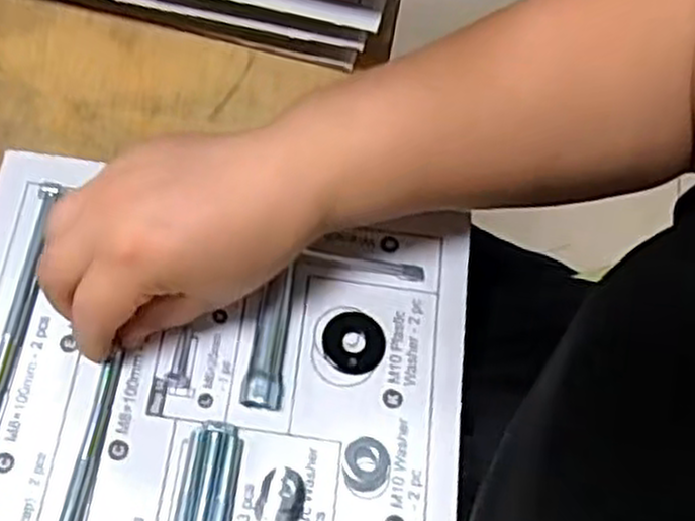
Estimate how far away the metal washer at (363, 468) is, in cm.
35.8
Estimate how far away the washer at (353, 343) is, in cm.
38.1
